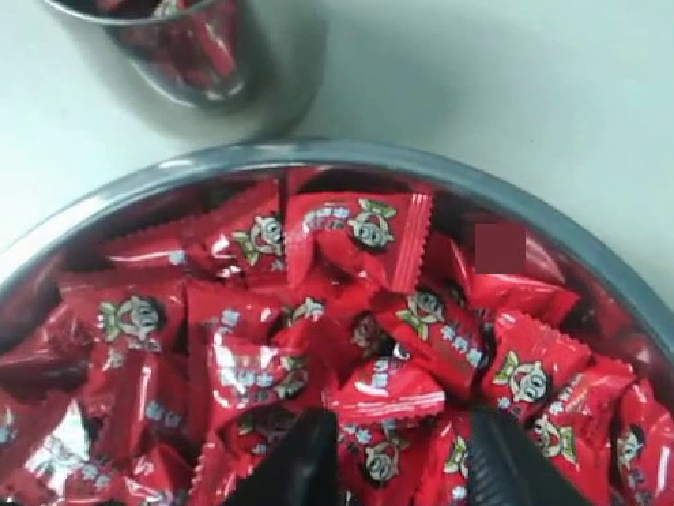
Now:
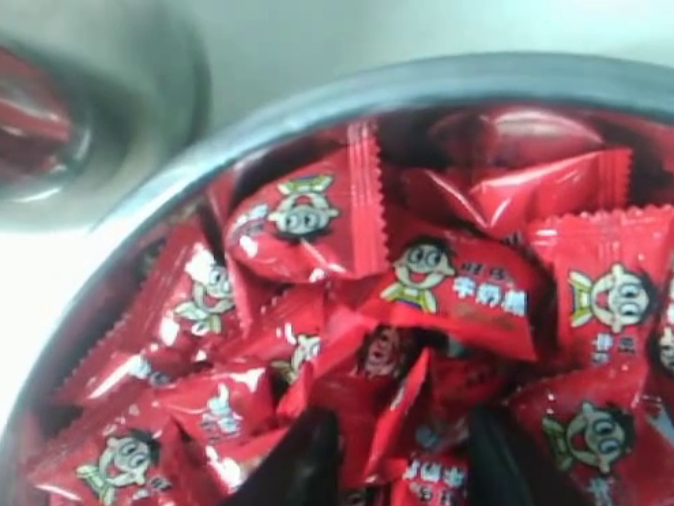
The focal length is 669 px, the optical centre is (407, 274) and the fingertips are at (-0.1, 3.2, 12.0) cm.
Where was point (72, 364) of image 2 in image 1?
[129, 230]
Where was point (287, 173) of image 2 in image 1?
[363, 192]
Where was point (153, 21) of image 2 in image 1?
[318, 31]
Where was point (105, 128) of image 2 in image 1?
[250, 85]
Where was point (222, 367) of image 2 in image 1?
[245, 292]
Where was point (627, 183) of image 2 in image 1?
[565, 316]
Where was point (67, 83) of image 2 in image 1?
[248, 35]
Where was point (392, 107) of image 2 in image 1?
[458, 191]
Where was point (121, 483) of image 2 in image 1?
[127, 331]
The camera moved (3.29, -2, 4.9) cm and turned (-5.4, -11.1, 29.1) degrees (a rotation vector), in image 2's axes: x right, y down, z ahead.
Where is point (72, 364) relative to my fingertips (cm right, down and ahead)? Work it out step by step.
Same point in image 1: (129, 230)
Lens distortion: small
With the camera's turn undone = (129, 230) rotated by (5.4, 11.1, -29.1) degrees = (264, 275)
Parallax in x = 264 - 72 = 192 px
Pixels from centre = 264 - 407 = -143 px
Depth = (focal length * move right - pixels from centre * move ahead) / parallax = (669 * 3.29 - (-143) * 4.9) / 192 = (2201.01 - (-700.7)) / 192 = 2901.71 / 192 = 15.1 cm
Right of the camera = (x - centre x) * depth / focal length = (72 - 407) * 15.1 / 669 = -7.6 cm
Down from the camera = (y - centre y) * depth / focal length = (364 - 274) * 15.1 / 669 = 2.0 cm
From the fingertips = (right, down, depth) - fingertips = (-7.6, 2.0, 15.1) - (-0.1, 3.2, 12.0) = (-7.5, -1.2, 3.1) cm
Would the fingertips close on that exact spot? no
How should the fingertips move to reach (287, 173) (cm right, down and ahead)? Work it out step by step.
Same point in image 1: (363, 192)
Lens distortion: small
With the camera's turn undone = (363, 192) rotated by (5.4, 11.1, -29.1) degrees = (437, 129)
Parallax in x = 437 - 287 = 150 px
Pixels from centre = 437 - 407 = 30 px
Depth = (focal length * move right - pixels from centre * move ahead) / parallax = (669 * 3.29 - 30 * 4.9) / 150 = (2201.01 - 147) / 150 = 2054.01 / 150 = 13.7 cm
Right of the camera = (x - centre x) * depth / focal length = (287 - 407) * 13.7 / 669 = -2.5 cm
Down from the camera = (y - centre y) * depth / focal length = (173 - 274) * 13.7 / 669 = -2.1 cm
From the fingertips = (right, down, depth) - fingertips = (-2.5, -2.1, 13.7) - (-0.1, 3.2, 12.0) = (-2.4, -5.3, 1.7) cm
Would the fingertips close on that exact spot? no
